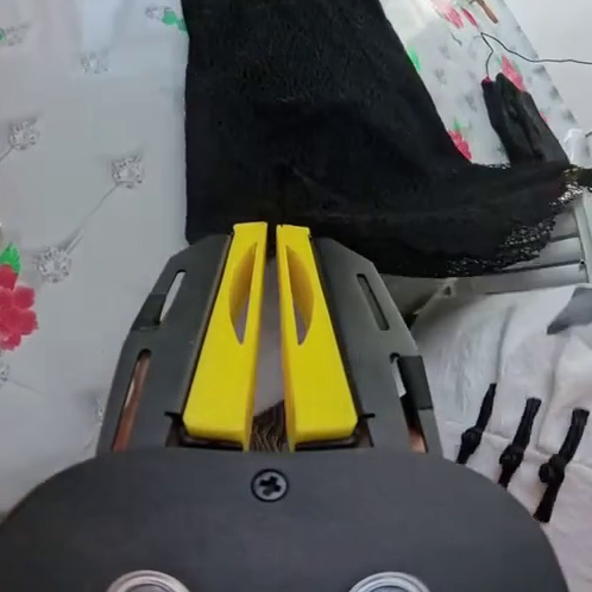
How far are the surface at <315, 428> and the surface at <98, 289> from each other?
28.0 centimeters

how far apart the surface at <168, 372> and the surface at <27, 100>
35.6 centimeters

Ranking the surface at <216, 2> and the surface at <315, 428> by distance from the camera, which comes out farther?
the surface at <216, 2>

